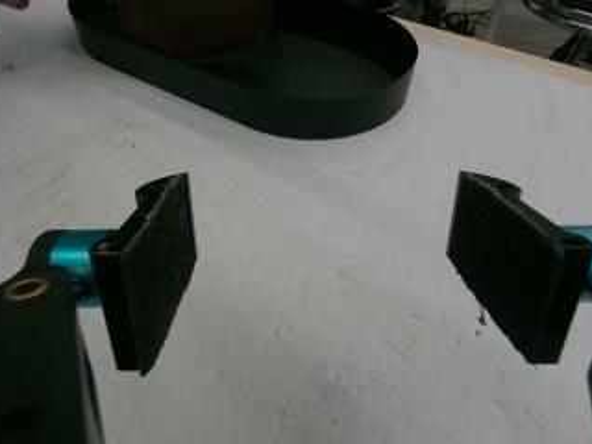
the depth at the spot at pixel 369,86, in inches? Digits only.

11.9

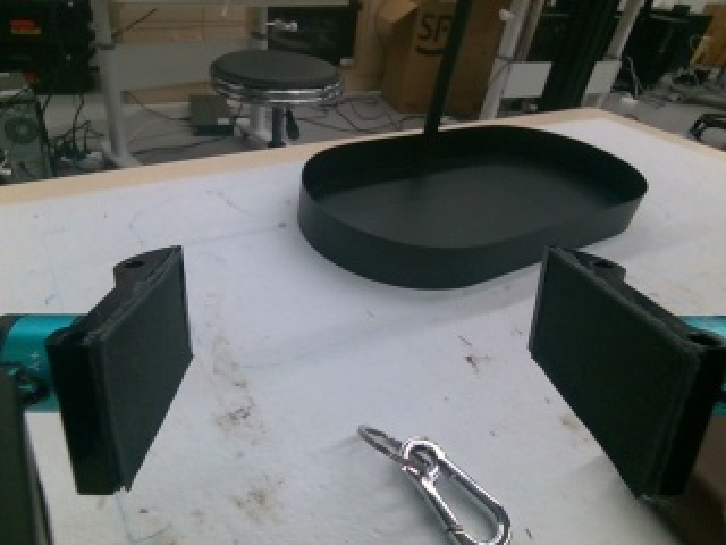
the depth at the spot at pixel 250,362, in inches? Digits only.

8.8

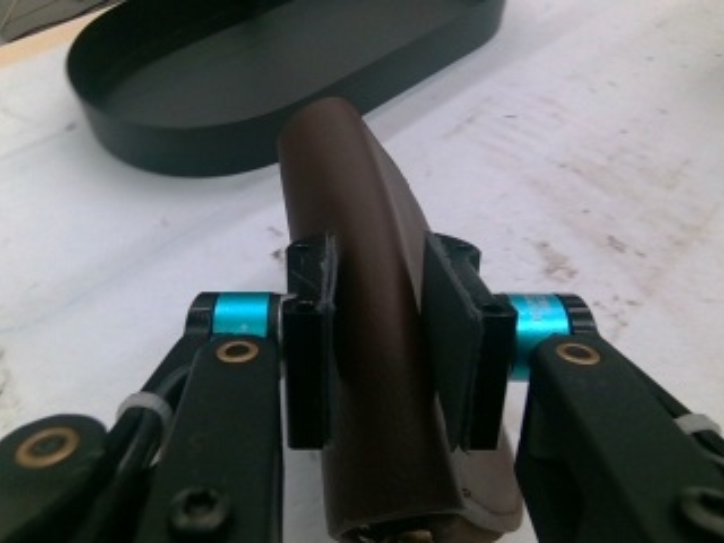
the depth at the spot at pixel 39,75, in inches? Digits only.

11.5

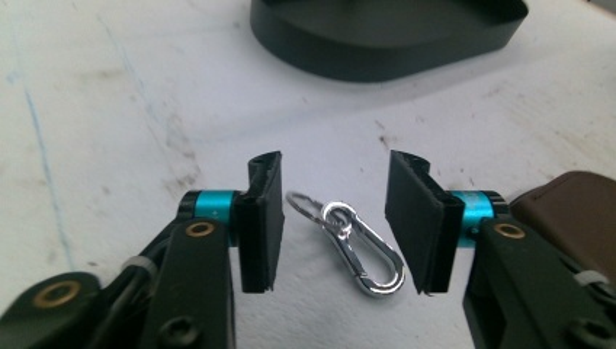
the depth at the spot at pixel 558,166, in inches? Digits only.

8.3

